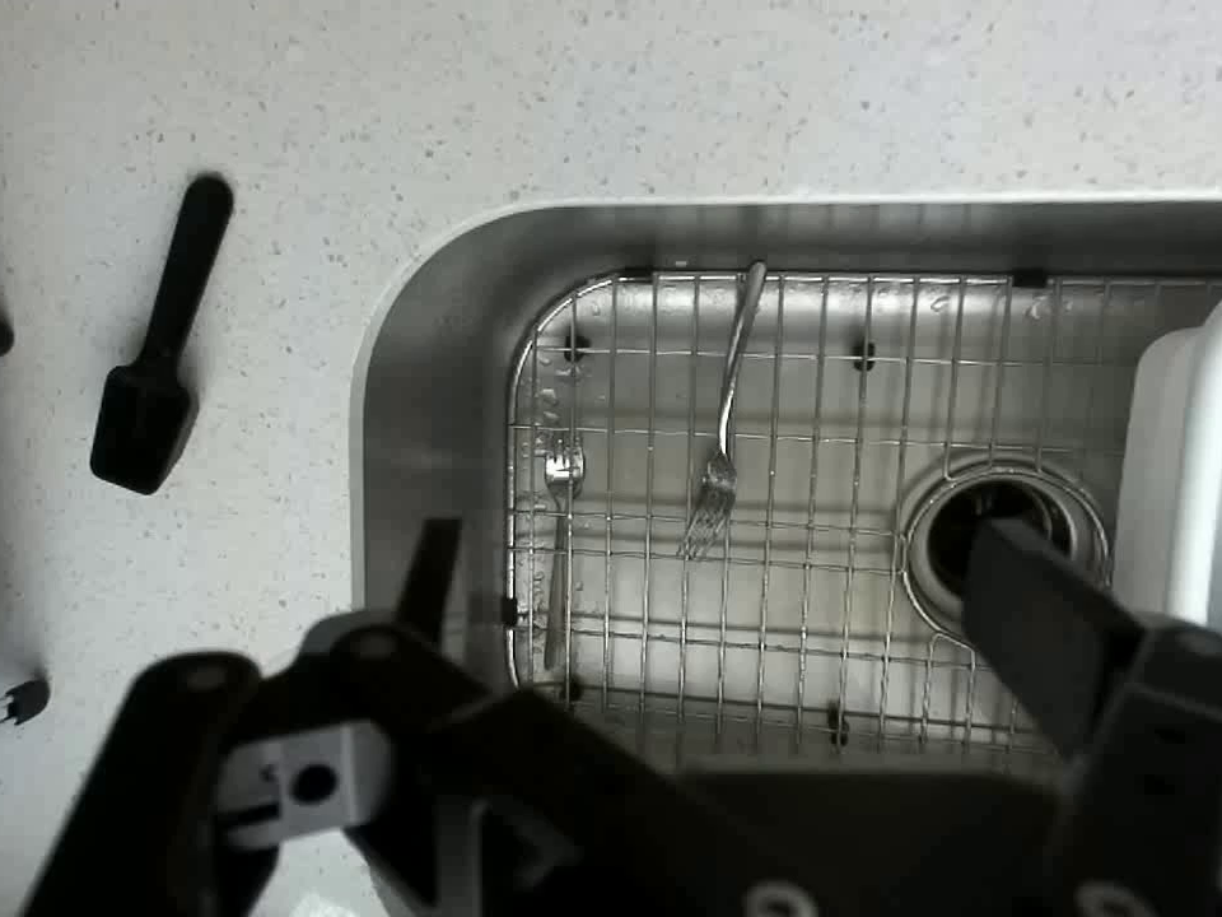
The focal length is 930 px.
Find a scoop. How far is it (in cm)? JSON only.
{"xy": [145, 412], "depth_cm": 43.6}
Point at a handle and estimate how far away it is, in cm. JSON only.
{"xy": [208, 199], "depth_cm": 43.1}
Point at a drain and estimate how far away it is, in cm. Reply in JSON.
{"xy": [999, 488], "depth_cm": 60.7}
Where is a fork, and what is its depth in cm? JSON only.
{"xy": [717, 488], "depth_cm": 61.5}
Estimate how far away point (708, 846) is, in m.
0.076
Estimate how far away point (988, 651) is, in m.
0.155
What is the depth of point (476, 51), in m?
0.403
